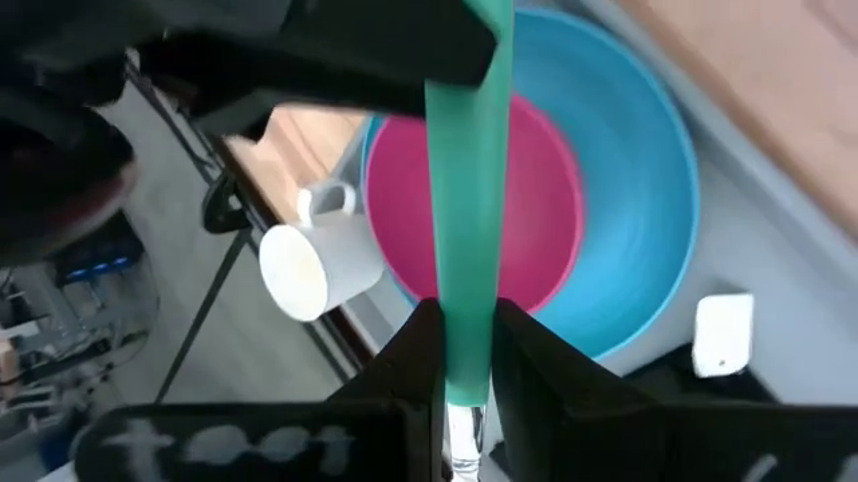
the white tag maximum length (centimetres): 5
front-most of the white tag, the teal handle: teal handle
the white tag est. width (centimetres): 3
